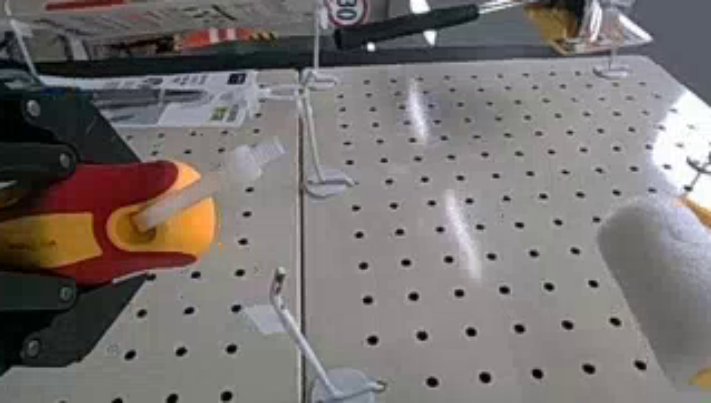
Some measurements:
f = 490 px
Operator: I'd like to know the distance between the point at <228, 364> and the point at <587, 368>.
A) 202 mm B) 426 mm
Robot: A
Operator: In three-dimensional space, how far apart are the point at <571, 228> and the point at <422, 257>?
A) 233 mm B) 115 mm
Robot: B
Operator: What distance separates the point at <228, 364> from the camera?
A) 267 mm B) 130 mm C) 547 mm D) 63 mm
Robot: A
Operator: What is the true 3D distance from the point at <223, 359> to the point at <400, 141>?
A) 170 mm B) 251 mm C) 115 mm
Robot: B
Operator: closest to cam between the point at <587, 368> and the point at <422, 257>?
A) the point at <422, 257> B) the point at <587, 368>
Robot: B
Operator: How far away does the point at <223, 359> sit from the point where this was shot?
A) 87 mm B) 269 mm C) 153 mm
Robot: B
